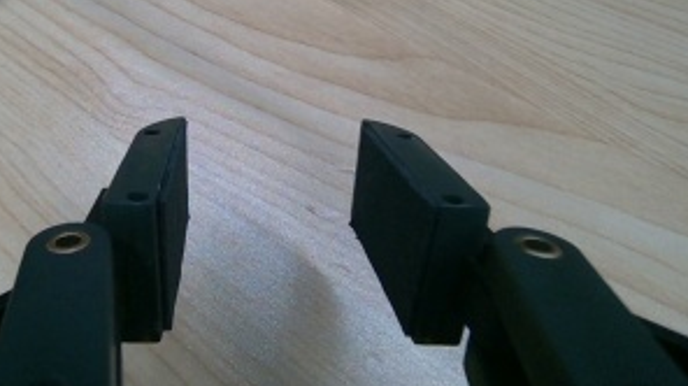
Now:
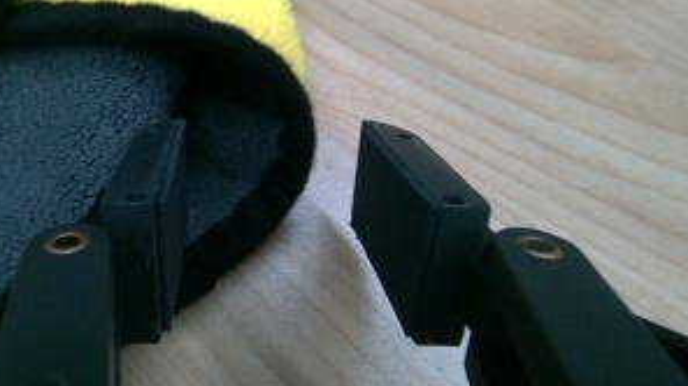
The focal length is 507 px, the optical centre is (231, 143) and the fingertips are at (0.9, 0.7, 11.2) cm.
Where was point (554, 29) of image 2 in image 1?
[347, 34]
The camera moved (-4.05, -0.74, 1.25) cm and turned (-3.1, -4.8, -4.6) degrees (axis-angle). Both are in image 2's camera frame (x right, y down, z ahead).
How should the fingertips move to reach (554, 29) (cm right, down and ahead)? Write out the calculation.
In image 1: (347, 34)
Lens distortion: small
With the camera's turn undone = (347, 34) rotated by (3.1, 4.8, 4.6) degrees = (404, 14)
Disparity in x = 404 - 554 = -150 px
Pixels from centre = 404 - 231 = 173 px
Depth = (focal length * move right - pixels from centre * move ahead) / disparity = (507 * (-4.05) - 173 * 1.25) / (-150) = (-2053.35 - 216.25) / (-150) = -2269.6 / (-150) = 15.1 cm
Right of the camera = (x - centre x) * depth / focal length = (554 - 231) * 15.1 / 507 = 9.6 cm
Down from the camera = (y - centre y) * depth / focal length = (29 - 143) * 15.1 / 507 = -3.4 cm
From the fingertips = (right, down, depth) - fingertips = (9.6, -3.4, 15.1) - (0.9, 0.7, 11.2) = (8.7, -4.1, 3.9) cm
If I closed now, would that point be between the fingertips? no
